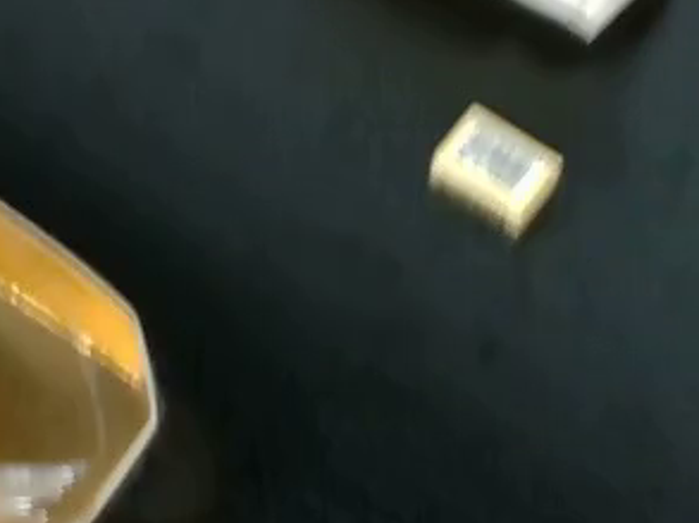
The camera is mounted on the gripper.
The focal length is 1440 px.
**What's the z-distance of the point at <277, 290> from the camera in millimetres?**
435 millimetres

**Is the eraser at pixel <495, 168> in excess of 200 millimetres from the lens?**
Yes

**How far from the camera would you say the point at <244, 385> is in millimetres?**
422 millimetres

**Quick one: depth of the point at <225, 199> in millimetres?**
448 millimetres

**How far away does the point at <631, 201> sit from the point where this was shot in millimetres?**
446 millimetres

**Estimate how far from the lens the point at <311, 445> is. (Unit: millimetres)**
413 millimetres

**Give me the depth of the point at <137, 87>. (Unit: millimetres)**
466 millimetres

